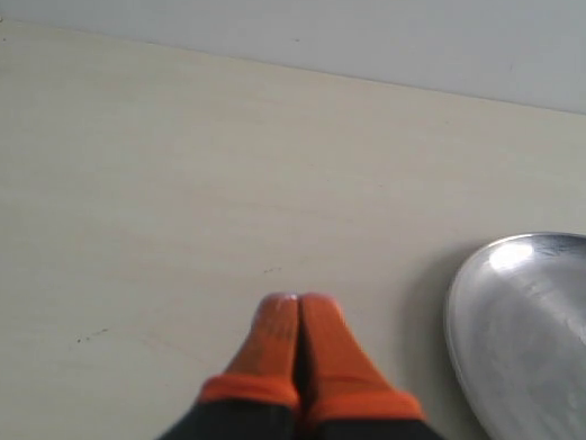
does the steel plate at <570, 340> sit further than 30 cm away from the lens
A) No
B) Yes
B

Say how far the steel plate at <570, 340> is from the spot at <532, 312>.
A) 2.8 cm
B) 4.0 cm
A

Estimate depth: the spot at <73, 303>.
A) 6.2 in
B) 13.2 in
B

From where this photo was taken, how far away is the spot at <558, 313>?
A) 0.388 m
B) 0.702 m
A

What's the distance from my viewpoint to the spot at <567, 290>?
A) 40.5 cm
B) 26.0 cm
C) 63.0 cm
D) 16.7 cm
A

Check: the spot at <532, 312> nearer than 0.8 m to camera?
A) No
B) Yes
B

